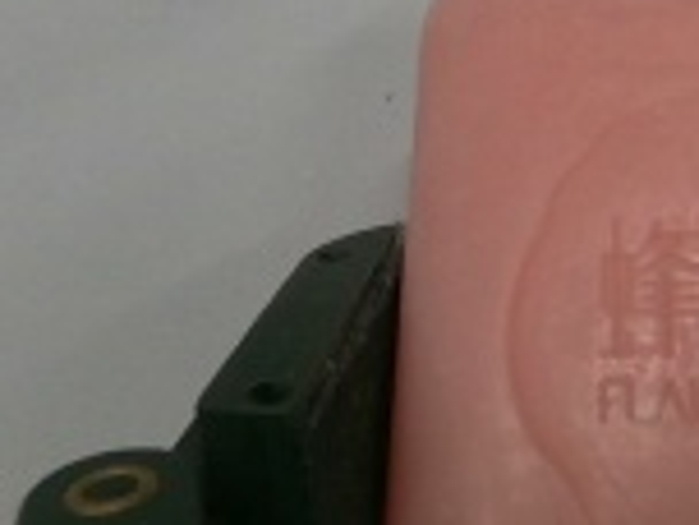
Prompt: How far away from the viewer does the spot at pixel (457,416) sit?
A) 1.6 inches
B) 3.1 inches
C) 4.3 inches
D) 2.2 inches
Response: B) 3.1 inches

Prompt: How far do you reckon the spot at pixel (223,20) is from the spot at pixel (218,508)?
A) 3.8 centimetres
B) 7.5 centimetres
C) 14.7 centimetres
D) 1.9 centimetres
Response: B) 7.5 centimetres

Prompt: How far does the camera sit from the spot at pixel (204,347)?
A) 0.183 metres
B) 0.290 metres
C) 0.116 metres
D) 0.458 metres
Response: C) 0.116 metres

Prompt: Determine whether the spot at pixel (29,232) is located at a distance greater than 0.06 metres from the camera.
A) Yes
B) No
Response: A) Yes

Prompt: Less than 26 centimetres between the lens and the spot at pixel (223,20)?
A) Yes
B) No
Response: A) Yes

